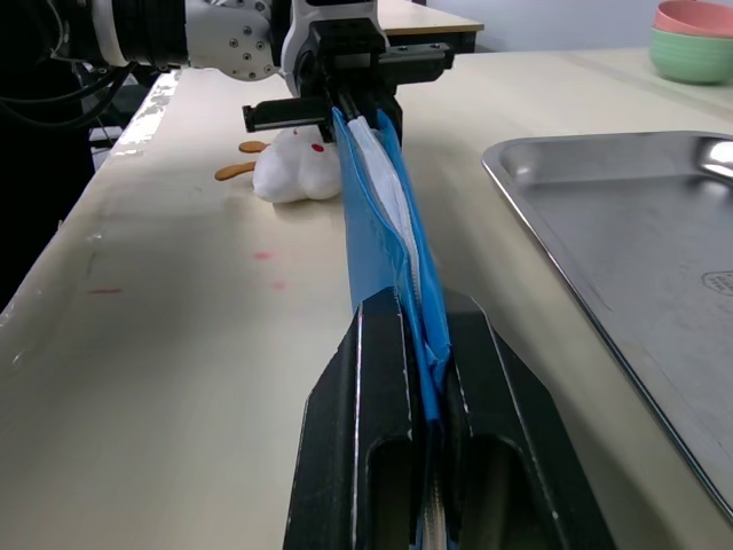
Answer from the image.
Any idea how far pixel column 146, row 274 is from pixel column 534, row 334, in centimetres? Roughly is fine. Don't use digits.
Twenty centimetres
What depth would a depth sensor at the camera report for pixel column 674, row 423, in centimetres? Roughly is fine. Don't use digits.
Fourteen centimetres
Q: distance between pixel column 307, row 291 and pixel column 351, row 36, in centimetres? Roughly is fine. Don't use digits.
Thirteen centimetres
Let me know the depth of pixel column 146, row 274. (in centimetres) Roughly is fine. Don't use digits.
Twenty-four centimetres
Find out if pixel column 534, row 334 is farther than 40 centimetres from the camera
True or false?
False
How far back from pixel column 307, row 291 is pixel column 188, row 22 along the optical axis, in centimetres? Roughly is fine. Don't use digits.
Six centimetres
